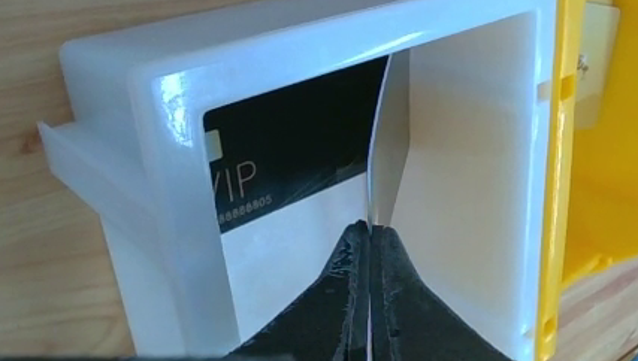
Who's closer to the camera, the surface at (254, 46) or the surface at (419, 197)? the surface at (254, 46)
Compare the depth of the surface at (295, 88) and the surface at (135, 178); which is closer to the camera? the surface at (135, 178)
Depth reading at the surface at (547, 139)? 7.5 inches
Work out how far the surface at (63, 291) is from the camera's viewpoint. 7.8 inches
What is the distance between the camera and the surface at (186, 305)? 5.1 inches
Give me the direct distance from the surface at (295, 88) to the surface at (186, 305). 2.9 inches
